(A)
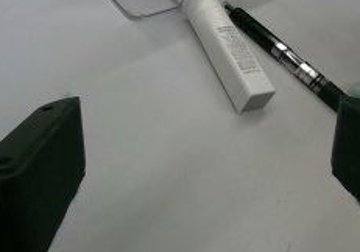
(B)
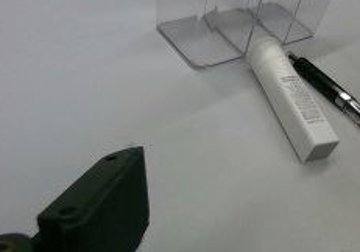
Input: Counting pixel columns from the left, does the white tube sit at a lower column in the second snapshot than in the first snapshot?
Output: No.
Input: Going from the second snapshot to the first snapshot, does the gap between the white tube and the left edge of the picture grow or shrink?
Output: Shrink.
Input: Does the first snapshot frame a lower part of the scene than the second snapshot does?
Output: Yes.
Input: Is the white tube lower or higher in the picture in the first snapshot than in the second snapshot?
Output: Higher.
